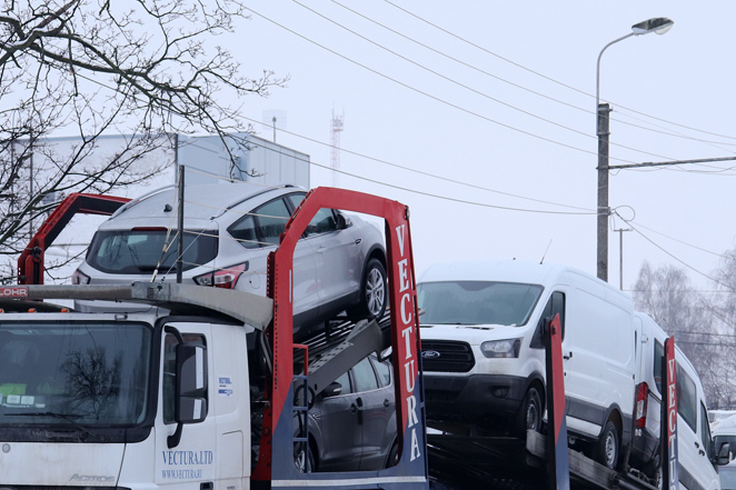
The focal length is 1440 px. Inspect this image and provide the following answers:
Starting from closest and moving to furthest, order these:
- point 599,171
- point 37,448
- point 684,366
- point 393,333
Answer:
1. point 37,448
2. point 393,333
3. point 684,366
4. point 599,171

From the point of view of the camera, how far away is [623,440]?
18.1 metres

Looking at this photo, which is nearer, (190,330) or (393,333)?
(190,330)

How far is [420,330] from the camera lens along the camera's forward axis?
50.2 ft

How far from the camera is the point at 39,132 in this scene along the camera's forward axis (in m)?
14.0

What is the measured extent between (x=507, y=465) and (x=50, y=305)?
7154mm

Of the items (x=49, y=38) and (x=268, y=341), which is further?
(x=49, y=38)

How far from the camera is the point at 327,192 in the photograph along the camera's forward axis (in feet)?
40.7

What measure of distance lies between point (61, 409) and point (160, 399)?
28.5 inches

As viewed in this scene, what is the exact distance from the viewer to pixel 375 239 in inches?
530

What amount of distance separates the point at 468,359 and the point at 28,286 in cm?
597

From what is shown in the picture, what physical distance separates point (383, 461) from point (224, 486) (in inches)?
108

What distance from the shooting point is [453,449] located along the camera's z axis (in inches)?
635

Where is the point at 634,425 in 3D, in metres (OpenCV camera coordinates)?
(3.36, 2.28, 18.26)

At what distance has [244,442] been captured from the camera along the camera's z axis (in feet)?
37.3

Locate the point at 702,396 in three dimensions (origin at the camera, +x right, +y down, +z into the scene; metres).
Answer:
(4.90, 2.23, 21.33)

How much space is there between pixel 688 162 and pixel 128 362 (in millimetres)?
19032

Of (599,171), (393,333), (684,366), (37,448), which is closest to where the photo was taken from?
(37,448)

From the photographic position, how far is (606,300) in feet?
57.2

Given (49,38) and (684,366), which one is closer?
(49,38)

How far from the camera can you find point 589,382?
54.9ft

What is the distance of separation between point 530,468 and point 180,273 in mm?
6629

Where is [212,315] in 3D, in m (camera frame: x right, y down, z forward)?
(-1.20, 0.54, 11.05)
